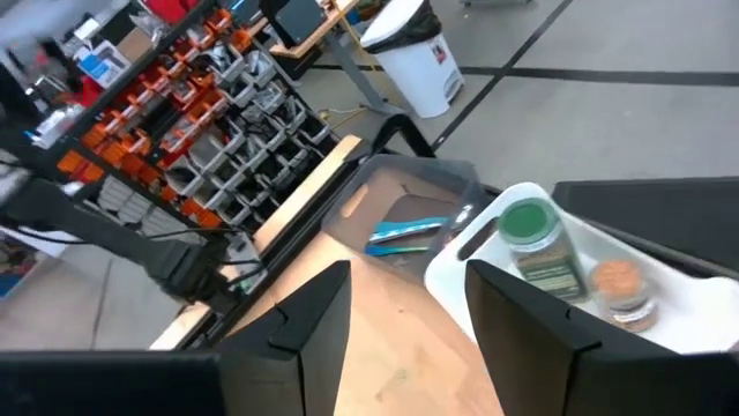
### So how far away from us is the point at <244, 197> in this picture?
Looks like 220.6 centimetres.

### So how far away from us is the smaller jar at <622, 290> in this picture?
Looks like 26.5 centimetres.

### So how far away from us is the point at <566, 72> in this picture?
Looks like 185.3 centimetres.

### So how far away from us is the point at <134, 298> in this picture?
Looks like 306.0 centimetres.

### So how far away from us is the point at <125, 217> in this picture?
Looks like 239.1 centimetres.

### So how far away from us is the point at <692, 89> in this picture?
Looks like 138.3 centimetres.

